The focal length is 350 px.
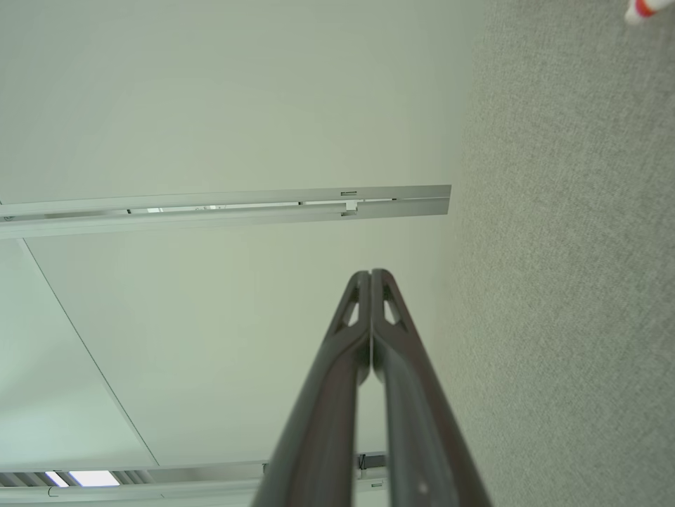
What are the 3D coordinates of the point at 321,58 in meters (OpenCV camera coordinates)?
(-0.028, -0.356, 0.633)

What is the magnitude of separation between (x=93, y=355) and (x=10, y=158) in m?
0.567

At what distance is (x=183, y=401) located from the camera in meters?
1.143

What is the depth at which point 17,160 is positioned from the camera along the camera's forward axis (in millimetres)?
736

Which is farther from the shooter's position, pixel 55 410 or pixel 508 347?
pixel 55 410

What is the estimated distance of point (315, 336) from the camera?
987 mm

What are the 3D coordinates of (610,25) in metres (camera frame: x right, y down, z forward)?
(0.123, -0.103, 0.143)

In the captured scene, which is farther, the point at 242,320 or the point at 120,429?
the point at 120,429

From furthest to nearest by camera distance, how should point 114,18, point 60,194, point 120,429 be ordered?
1. point 120,429
2. point 60,194
3. point 114,18

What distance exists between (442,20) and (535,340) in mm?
601

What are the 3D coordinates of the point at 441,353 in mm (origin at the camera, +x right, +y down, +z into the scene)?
(140, 134, 454)

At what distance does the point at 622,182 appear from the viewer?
0.144 meters

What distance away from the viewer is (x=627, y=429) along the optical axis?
0.149 meters

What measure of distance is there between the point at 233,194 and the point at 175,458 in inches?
44.32

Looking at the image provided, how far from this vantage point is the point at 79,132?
0.707m

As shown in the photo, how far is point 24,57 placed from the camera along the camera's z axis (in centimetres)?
63.3

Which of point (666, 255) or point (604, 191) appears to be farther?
point (604, 191)

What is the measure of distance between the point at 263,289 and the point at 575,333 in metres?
0.803

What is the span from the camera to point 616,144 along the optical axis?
14.6cm

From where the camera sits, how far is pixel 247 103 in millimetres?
677

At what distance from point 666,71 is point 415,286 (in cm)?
81.0

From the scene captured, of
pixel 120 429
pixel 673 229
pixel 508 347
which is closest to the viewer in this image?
pixel 673 229

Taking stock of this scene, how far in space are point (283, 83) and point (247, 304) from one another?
553 mm
